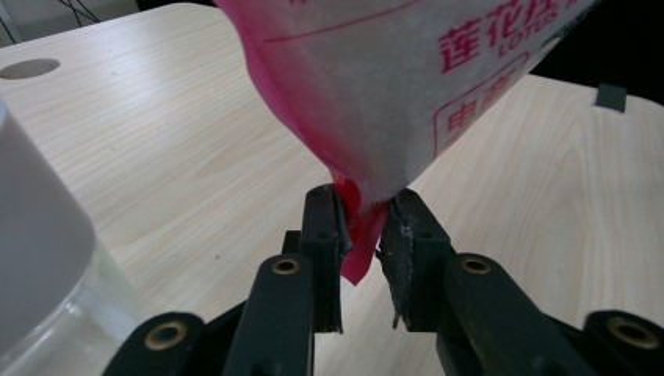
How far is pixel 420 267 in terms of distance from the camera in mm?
77

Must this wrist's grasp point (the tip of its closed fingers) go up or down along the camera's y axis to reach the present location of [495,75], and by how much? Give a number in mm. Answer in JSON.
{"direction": "up", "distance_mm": 30}

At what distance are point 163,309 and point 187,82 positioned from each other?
22.8cm

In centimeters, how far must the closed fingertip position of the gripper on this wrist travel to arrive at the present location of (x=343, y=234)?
2.7

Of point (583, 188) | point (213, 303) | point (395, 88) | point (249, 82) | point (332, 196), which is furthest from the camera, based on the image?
point (249, 82)

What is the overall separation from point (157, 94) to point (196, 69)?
5.5 cm

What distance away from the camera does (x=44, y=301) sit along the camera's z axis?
65 millimetres

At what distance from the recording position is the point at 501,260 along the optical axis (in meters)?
0.16

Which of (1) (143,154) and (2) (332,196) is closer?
(2) (332,196)

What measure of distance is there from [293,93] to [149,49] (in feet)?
1.25

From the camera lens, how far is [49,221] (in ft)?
0.22

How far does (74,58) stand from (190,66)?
125mm

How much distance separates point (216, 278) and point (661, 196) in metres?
0.25

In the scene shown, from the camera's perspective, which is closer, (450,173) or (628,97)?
(450,173)

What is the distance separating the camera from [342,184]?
9.0 cm

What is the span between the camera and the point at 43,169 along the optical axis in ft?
0.22

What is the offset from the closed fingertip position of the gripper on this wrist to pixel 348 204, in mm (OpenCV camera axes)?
(-5, -3, -19)

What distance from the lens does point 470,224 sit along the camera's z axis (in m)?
0.18

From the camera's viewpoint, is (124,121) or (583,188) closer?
(583,188)

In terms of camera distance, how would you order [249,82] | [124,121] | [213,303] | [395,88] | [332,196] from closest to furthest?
[395,88] → [332,196] → [213,303] → [124,121] → [249,82]

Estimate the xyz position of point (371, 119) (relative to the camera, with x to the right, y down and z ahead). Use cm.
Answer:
(0.8, -1.4, 6.8)

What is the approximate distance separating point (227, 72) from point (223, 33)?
0.12m

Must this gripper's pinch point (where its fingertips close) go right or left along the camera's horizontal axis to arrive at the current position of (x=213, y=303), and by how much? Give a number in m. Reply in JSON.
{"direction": "left", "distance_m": 0.060}

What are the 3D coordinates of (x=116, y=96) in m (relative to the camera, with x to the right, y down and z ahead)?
(-0.182, -0.078, 0.285)

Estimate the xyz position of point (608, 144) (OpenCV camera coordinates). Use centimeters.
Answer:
(19.6, -3.1, 23.9)

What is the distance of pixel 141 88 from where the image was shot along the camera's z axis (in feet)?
0.97

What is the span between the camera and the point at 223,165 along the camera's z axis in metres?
0.22
